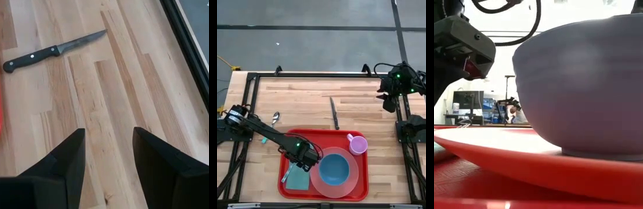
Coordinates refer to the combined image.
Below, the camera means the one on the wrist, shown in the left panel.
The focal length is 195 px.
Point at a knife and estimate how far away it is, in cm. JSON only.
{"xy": [51, 52], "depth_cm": 36.1}
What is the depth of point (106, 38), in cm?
39.1
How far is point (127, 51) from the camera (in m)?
0.385
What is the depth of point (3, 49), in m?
0.366
